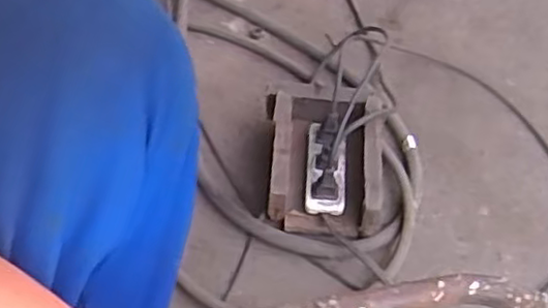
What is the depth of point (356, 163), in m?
0.718
